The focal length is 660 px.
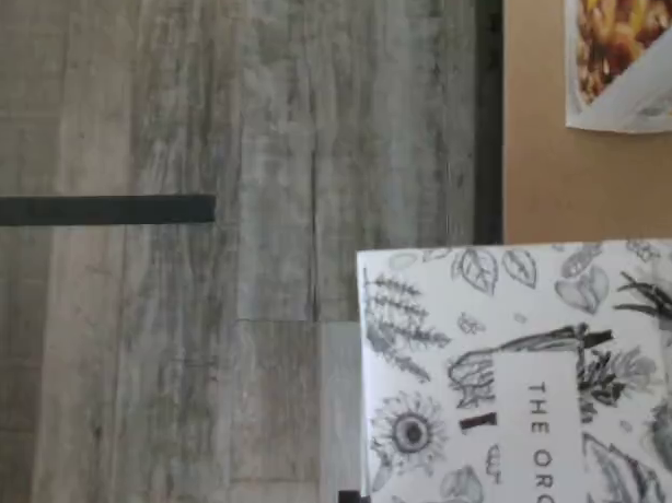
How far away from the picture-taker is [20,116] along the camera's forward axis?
0.438m

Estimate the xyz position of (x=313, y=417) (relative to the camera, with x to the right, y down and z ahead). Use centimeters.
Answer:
(-1.4, 10.2, 40.5)

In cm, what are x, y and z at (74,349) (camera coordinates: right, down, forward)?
(-16.2, 6.1, 41.4)

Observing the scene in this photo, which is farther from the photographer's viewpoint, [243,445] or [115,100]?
[115,100]

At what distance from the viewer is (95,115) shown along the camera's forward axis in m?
0.437

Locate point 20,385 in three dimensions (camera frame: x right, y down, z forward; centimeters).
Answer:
(-19.4, 8.2, 41.1)

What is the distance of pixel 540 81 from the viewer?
0.359 metres

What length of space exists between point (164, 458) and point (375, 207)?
0.203 metres

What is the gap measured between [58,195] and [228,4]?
0.167 m

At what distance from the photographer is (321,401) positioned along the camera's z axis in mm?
406

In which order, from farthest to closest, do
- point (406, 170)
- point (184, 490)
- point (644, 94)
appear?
point (406, 170)
point (184, 490)
point (644, 94)

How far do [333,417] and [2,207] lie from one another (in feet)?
0.816

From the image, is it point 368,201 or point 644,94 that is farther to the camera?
point 368,201

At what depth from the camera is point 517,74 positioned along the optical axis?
0.361 meters

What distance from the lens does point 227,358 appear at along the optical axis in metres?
0.410

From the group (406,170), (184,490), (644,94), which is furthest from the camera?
(406,170)

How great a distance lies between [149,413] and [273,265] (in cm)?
11.8

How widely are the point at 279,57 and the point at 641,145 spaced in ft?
0.757

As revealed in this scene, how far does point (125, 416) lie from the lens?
407 millimetres

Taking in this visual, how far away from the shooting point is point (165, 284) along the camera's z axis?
419mm

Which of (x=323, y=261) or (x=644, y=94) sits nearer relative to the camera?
(x=644, y=94)

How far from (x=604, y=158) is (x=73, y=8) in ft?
1.151

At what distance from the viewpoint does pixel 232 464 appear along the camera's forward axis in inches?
15.78
